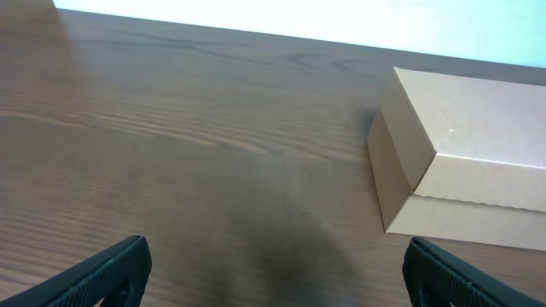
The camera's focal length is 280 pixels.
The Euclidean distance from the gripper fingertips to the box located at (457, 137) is 17.5 centimetres.
